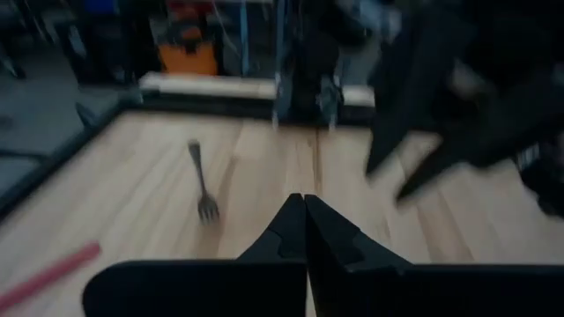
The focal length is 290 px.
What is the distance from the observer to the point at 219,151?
47.8cm

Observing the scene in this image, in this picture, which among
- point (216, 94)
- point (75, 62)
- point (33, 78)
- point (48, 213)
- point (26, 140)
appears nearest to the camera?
point (48, 213)

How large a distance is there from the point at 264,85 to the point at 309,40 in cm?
24.0

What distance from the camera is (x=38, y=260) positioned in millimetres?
312

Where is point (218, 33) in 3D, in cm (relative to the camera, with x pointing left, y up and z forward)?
(59.6, 117.1, 261.4)

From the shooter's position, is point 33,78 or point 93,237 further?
point 33,78

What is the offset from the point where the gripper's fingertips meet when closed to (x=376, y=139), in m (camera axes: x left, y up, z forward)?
(-0.029, 0.028, 0.010)

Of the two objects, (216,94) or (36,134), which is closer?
(216,94)

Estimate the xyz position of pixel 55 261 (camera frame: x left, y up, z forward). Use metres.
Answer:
(0.253, -0.111, 0.312)

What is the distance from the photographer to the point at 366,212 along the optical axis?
1.253ft

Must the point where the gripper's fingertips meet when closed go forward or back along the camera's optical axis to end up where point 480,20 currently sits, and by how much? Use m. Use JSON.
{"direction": "forward", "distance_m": 0.022}

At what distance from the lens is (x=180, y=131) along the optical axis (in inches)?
20.59

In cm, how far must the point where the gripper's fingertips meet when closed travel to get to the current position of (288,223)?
3.2

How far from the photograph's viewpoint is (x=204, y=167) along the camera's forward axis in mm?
445

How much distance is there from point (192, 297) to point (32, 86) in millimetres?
3475

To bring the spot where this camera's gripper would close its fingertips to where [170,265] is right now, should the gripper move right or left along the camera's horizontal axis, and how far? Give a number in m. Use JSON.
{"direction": "left", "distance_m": 0.024}

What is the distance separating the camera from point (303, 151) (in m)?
0.487

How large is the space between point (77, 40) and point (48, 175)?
2.656 meters

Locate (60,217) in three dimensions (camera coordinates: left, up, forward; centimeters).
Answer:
(28.4, -7.2, 35.9)

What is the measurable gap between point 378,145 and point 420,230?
29.5 cm

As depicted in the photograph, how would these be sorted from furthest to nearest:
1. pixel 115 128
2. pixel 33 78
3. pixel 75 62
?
pixel 33 78, pixel 75 62, pixel 115 128

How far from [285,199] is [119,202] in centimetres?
22.4

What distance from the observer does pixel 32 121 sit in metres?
2.114

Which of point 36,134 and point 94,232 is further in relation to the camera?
point 36,134

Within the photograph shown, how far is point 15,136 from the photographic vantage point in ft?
6.410

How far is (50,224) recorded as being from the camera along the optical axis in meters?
0.351

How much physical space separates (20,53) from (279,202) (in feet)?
13.998
